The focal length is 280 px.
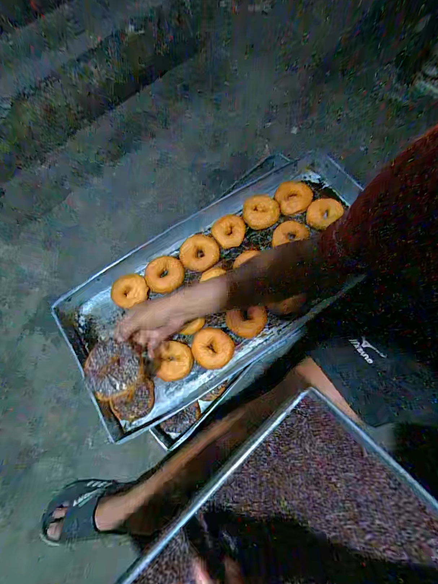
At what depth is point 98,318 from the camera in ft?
2.358

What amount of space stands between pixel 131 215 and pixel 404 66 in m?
0.562

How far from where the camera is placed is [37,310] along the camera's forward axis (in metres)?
0.831

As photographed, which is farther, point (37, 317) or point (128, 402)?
point (37, 317)

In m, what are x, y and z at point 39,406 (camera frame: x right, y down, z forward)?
(-0.511, 0.327, 0.792)

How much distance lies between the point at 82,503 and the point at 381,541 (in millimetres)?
633

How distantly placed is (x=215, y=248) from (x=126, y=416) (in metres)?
0.453

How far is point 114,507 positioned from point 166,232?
637 millimetres

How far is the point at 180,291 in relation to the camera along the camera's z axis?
72.0 cm

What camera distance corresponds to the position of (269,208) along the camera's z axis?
0.775 m

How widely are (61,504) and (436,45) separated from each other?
1006mm

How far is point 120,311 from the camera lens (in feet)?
2.340

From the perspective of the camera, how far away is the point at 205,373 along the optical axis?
2.114 ft

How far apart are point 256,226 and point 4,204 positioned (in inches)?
23.71

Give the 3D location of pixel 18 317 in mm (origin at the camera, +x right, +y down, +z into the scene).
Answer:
(-574, 72, 797)

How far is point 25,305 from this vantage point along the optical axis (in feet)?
2.665

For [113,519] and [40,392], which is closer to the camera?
[113,519]

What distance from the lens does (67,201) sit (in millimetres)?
643

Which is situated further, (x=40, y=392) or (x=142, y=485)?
(x=40, y=392)

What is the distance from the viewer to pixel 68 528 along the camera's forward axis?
2.052 ft

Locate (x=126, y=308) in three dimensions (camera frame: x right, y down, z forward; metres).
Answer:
(-0.236, 0.043, 0.706)
